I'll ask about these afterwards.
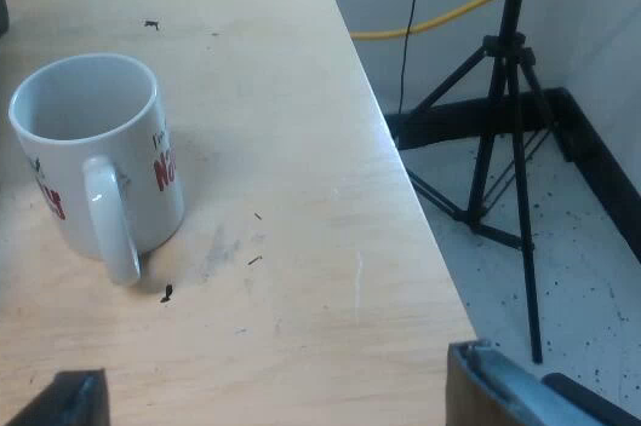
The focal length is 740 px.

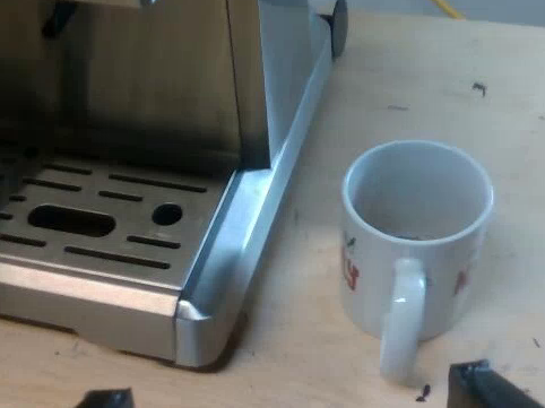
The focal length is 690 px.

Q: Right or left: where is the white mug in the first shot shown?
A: left
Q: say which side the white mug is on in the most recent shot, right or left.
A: right
